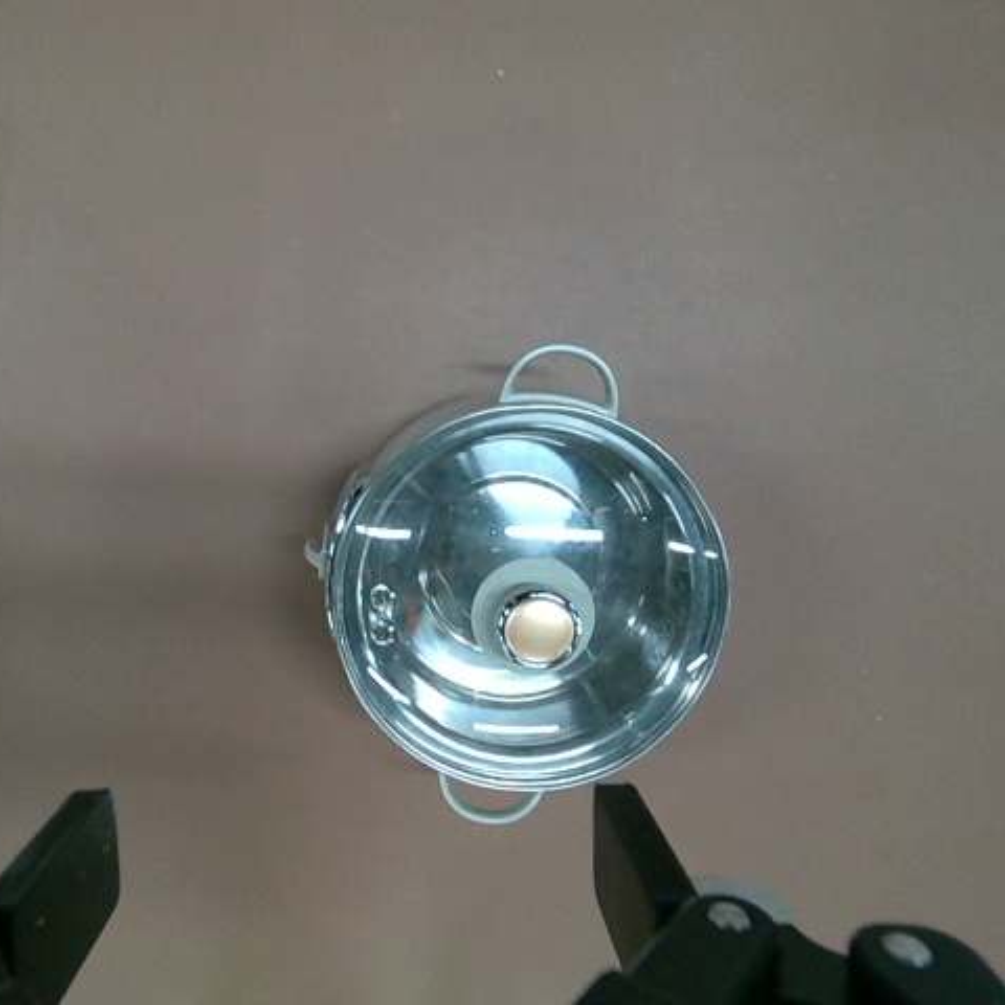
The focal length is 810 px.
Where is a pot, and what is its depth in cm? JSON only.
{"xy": [522, 566], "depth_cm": 45.7}
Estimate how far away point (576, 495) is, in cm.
56.8
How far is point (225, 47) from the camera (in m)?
0.577
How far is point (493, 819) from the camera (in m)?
0.649
